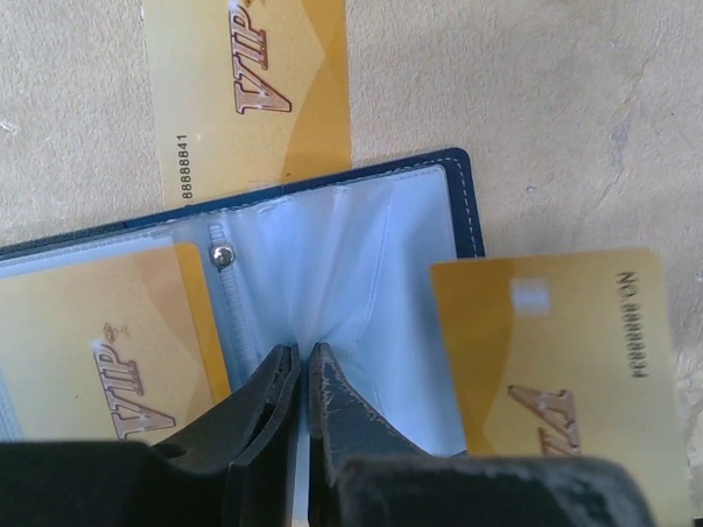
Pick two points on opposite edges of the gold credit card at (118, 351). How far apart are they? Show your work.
Real size ≈ 6.0 cm
Opposite edges: (2, 376), (216, 331)
Size in the image = sqrt((216 - 2)^2 + (376 - 331)^2) = 219 px
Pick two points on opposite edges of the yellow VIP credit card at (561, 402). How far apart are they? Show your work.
Real size ≈ 5.1 cm
Opposite edges: (462, 415), (674, 389)
Size in the image = sqrt((674 - 462)^2 + (415 - 389)^2) = 214 px
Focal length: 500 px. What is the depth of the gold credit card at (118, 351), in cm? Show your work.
Distance from the camera = focal length * real size / size in the image = 500 * 6.0 / 219 = 13.7 cm
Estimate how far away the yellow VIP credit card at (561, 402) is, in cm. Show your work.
Distance from the camera = focal length * real size / size in the image = 500 * 5.1 / 214 = 11.9 cm
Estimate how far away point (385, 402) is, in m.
0.154
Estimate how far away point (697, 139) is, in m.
0.172
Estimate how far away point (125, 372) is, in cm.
14.0
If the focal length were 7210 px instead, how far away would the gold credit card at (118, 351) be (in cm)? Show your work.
Distance from the camera = focal length * real size / size in the image = 7210 * 6.0 / 219 = 197.5 cm
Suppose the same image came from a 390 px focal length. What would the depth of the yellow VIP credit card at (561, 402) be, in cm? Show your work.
Distance from the camera = focal length * real size / size in the image = 390 * 5.1 / 214 = 9.3 cm
